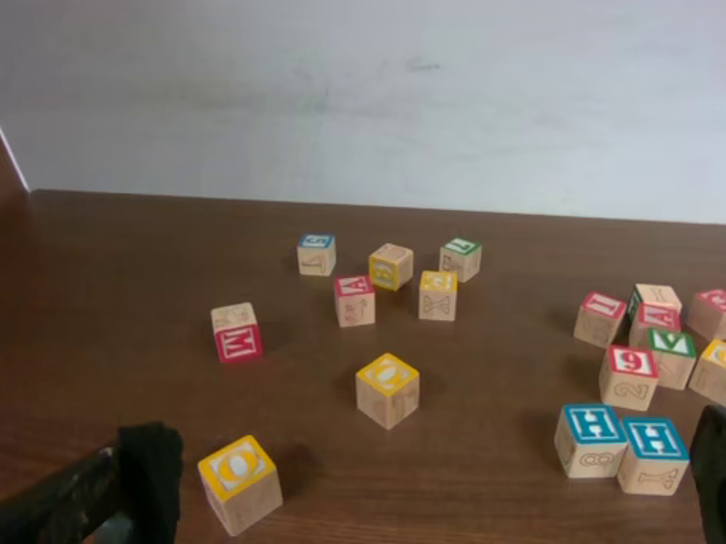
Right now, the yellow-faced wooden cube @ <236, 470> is 8 inches from the gripper tips.
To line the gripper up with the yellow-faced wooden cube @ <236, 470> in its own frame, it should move 4 inches to the left and 5 inches down.
